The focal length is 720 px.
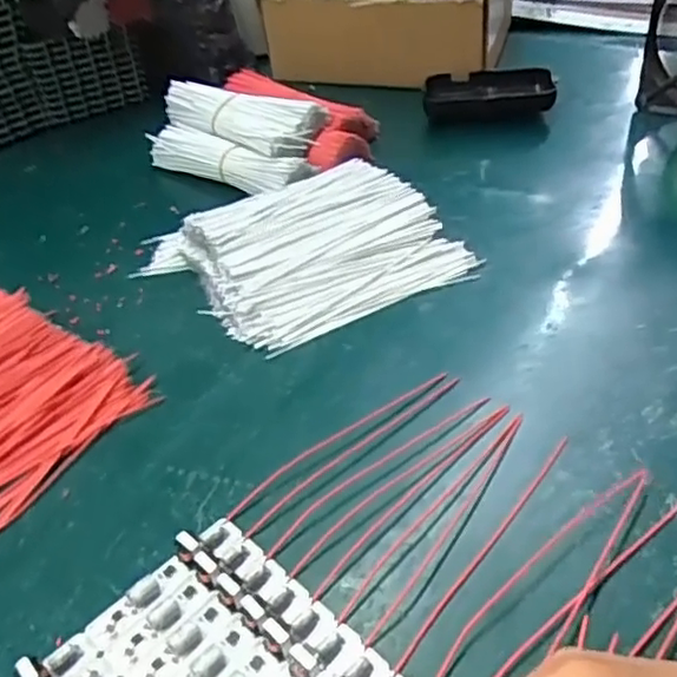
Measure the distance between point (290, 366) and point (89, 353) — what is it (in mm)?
116

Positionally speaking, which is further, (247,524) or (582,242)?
(582,242)

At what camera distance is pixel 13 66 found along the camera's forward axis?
664 mm

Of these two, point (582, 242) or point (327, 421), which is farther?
point (582, 242)

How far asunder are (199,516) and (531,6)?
0.659 m

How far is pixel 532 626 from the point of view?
0.926 ft

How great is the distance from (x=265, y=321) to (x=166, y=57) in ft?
1.362

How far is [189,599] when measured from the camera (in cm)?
30.1

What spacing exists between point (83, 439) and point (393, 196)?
257 mm

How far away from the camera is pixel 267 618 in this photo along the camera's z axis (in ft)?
0.919

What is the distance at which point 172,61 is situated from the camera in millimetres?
724

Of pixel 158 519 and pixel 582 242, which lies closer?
pixel 158 519

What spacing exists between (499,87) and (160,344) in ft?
1.226

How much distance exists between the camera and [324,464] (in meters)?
0.348

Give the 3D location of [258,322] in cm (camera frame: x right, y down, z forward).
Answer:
(-4.8, -1.0, 43.3)

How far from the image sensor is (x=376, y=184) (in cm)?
50.3

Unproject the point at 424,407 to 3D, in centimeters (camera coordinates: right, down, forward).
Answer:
(4.4, 3.6, 37.1)

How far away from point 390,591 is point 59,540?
156mm

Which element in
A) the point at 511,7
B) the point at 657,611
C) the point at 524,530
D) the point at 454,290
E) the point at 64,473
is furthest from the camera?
the point at 511,7

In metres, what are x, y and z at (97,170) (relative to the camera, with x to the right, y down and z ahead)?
(-0.212, -0.148, 0.630)

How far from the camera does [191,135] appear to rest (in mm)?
602

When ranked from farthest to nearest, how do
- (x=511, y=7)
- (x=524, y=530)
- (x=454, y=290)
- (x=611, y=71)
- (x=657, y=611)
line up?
1. (x=511, y=7)
2. (x=611, y=71)
3. (x=454, y=290)
4. (x=524, y=530)
5. (x=657, y=611)

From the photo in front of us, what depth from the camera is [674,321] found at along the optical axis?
0.406m
